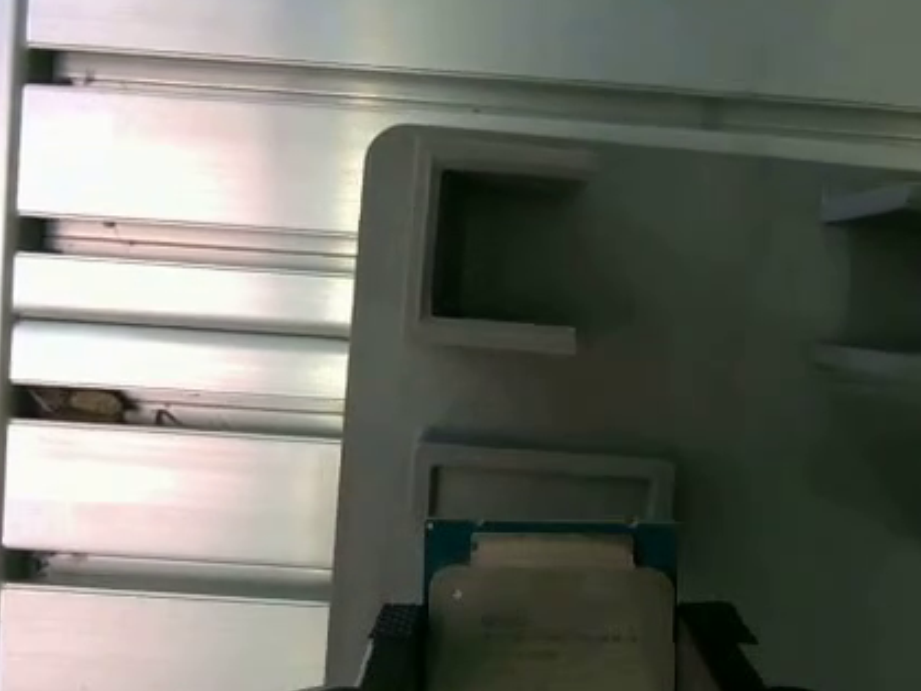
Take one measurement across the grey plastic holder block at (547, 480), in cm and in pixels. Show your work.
Real span: about 5.6 cm
Opposite edges: (416, 480), (671, 480)
Span in pixels = 671 - 416 = 255 px
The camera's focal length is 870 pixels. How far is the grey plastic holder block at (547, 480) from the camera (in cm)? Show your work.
Distance = focal length * real span / span in pixels = 870 * 5.6 / 255 = 19.1 cm
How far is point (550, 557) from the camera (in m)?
0.15
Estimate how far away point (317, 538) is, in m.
0.21
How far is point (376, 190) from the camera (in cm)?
20.0
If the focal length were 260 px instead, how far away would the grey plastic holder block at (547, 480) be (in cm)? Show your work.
Distance = focal length * real span / span in pixels = 260 * 5.6 / 255 = 5.7 cm
